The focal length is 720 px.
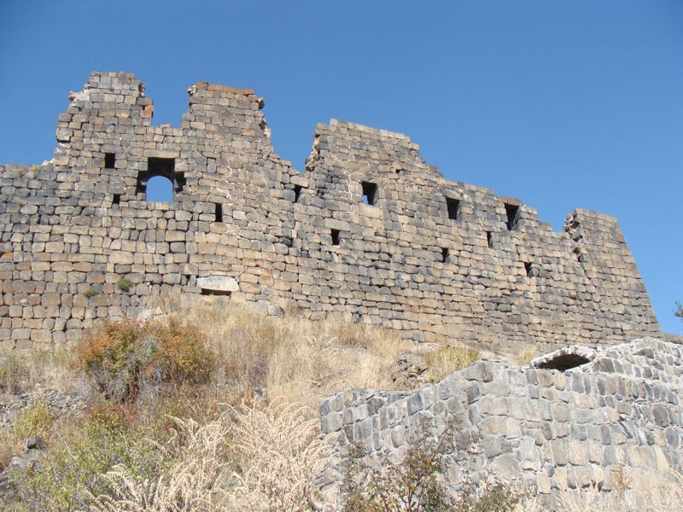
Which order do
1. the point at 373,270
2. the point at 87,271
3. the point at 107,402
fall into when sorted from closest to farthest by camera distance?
the point at 107,402 → the point at 87,271 → the point at 373,270

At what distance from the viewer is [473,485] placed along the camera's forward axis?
6105mm

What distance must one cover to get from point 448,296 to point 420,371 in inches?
198

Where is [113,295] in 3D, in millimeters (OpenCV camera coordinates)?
(-4004, 696, 12688)

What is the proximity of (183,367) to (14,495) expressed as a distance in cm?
301

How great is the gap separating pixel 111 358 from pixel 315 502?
462 cm

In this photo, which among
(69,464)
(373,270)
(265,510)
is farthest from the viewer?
(373,270)

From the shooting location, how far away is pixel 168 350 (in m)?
10.1

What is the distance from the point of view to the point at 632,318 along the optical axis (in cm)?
1838

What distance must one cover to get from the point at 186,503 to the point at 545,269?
1348 centimetres

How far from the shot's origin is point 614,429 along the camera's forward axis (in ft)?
23.7

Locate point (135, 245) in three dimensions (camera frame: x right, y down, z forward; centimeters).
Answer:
(-378, -20, 1328)

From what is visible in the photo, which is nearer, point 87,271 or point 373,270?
point 87,271

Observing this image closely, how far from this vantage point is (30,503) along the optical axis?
6.71m

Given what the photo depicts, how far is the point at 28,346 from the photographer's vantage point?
1184 cm

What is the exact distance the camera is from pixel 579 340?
1716 centimetres

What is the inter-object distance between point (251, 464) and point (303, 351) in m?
4.40

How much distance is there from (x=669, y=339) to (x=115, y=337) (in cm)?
1339

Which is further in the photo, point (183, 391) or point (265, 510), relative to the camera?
point (183, 391)

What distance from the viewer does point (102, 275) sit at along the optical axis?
12.8 metres

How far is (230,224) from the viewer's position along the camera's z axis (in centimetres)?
1416

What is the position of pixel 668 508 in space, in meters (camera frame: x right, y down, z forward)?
(2.83, 2.19, 6.27)

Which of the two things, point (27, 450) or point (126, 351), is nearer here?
point (27, 450)
